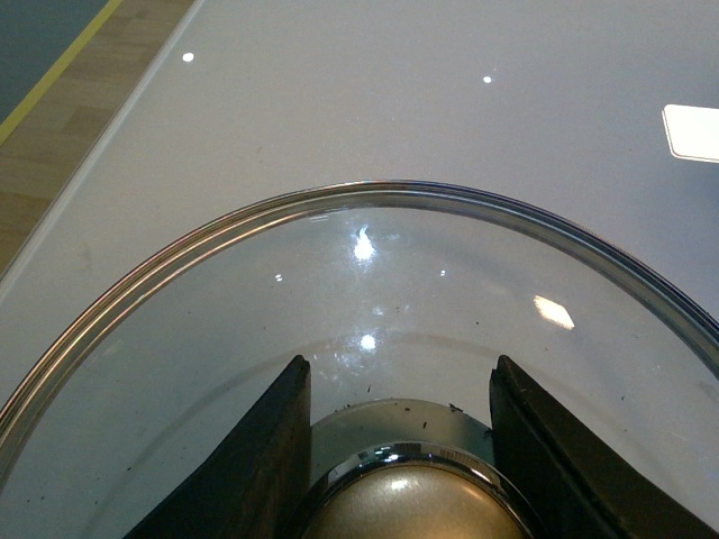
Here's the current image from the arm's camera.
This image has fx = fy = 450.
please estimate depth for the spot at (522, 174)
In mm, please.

It's 248 mm away.

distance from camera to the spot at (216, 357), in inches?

Maybe 7.4 in.

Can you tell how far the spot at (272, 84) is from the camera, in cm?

Around 29.5 cm.

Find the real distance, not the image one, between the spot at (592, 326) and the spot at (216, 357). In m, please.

Approximately 0.157 m.

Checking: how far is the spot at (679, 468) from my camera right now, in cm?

It's about 16.4 cm away.

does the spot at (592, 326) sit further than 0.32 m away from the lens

No

